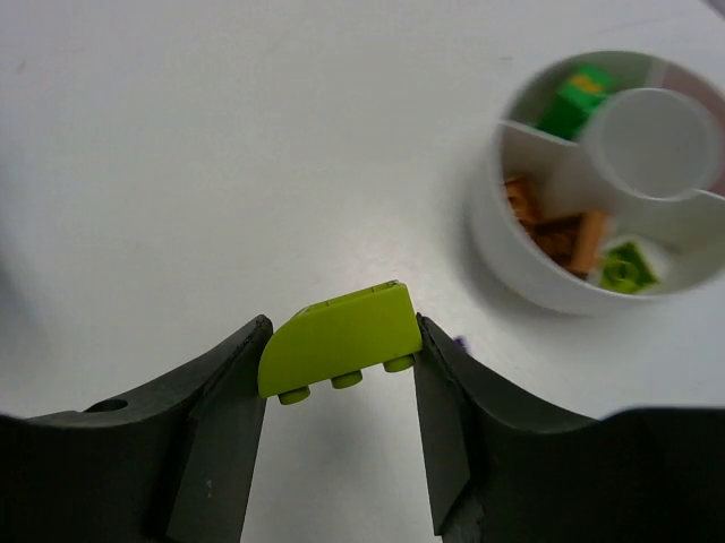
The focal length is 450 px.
A string stretched from the point at (209, 106) to the point at (283, 311) would measure 18.3 cm.
Along the camera's viewing axis, the point at (350, 286) is 32.5 cm out.
The estimated depth of the point at (250, 250) from the camera is 33.3 cm.
